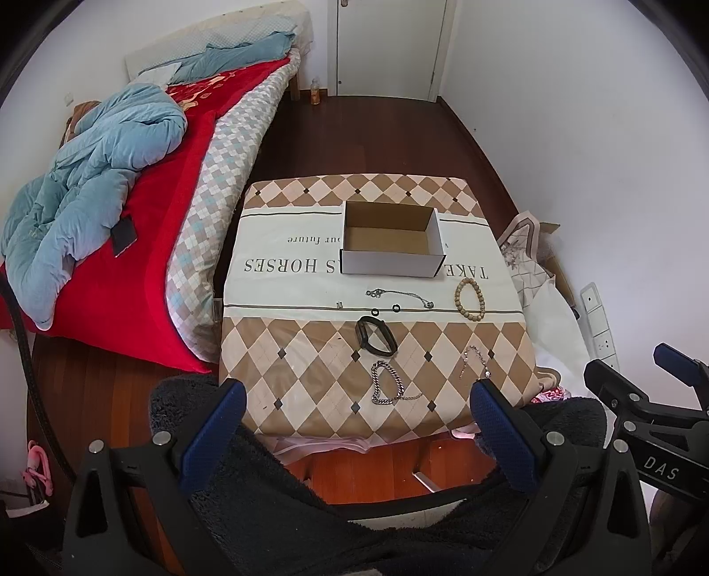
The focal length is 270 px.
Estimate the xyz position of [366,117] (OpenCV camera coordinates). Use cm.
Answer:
(6.8, -130.3, 161.4)

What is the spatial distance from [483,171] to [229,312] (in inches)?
62.86

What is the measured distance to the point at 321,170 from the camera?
1.297 metres

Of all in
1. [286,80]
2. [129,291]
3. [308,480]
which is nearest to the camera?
[129,291]

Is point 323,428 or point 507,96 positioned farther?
point 507,96

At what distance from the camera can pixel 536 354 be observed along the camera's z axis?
69.5 centimetres

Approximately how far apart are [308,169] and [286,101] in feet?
3.634

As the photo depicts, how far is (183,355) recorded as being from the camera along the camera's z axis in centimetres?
53.0

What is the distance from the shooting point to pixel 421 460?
2.376ft

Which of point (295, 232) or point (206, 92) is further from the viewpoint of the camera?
point (206, 92)

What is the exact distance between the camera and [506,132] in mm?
1080

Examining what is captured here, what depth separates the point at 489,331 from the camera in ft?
1.494

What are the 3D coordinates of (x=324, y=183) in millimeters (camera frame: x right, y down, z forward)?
(-77, -280, 606)

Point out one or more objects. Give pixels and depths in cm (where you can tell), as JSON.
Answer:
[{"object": "thin silver bracelet", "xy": [473, 361]}, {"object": "black band", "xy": [376, 341]}, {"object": "empty white cardboard box", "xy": [391, 244], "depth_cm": 52.9}, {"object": "checked tablecloth", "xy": [288, 368], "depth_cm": 41.3}, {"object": "thin chain", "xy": [403, 292]}, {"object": "wooden bead bracelet", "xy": [470, 299]}]

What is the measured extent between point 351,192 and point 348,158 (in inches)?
36.67

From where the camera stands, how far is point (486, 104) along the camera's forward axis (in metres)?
1.178

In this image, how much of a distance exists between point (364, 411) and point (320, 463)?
477 mm

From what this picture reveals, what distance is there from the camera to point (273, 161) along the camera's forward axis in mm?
1337
